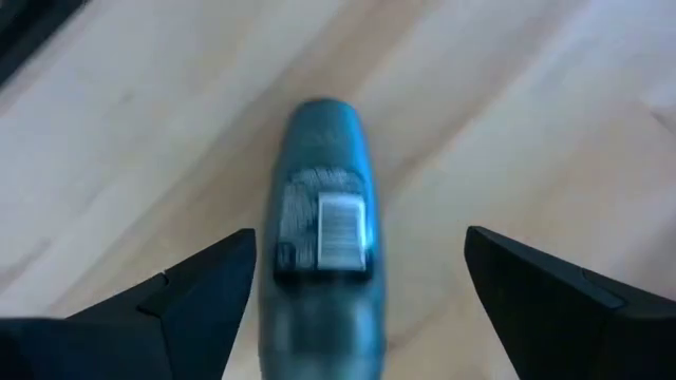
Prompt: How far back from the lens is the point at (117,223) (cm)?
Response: Depth: 13.4 cm.

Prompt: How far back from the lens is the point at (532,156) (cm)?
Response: Depth: 14.8 cm.

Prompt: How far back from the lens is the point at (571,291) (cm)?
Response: Depth: 6.6 cm.

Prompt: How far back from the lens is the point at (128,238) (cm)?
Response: Depth: 13.5 cm.

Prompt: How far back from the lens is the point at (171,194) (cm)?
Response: Depth: 13.5 cm.

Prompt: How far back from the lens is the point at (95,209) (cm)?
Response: Depth: 13.3 cm.

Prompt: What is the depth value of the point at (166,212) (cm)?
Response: The depth is 13.6 cm.

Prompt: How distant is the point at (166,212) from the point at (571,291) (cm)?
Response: roughly 13.3 cm

